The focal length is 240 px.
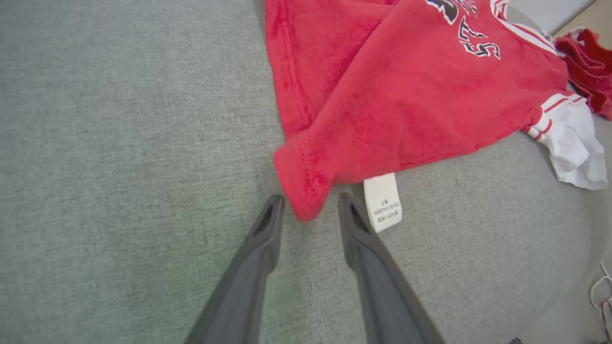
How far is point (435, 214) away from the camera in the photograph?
15.1 centimetres

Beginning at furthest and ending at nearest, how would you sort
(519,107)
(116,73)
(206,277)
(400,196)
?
(519,107), (400,196), (116,73), (206,277)

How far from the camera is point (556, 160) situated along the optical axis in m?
0.209

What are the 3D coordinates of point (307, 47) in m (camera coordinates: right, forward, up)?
(0.001, 0.150, 0.077)

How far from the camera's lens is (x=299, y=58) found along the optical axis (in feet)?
0.491

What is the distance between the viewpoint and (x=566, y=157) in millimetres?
207

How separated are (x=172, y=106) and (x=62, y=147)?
0.160 feet

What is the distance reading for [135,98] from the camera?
4.54 inches

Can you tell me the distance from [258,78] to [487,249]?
185mm

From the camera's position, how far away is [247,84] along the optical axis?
0.448ft

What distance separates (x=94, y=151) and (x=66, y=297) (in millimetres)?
58

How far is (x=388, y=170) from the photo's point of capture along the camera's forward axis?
0.132m

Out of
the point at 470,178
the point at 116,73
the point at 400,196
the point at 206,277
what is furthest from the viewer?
the point at 470,178

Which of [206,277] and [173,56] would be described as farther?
[173,56]

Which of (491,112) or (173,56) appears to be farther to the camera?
(491,112)

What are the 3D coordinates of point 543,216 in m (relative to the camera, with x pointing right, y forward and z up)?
(0.191, 0.182, -0.040)

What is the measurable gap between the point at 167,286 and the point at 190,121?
75 millimetres

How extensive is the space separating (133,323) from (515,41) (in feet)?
1.336

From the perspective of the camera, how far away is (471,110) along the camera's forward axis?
170mm

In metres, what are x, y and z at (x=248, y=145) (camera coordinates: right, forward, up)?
(-0.029, 0.122, 0.011)

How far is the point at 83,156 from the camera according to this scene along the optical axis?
9.9 centimetres

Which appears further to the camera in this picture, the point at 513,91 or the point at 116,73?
the point at 513,91

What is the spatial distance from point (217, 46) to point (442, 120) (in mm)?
150
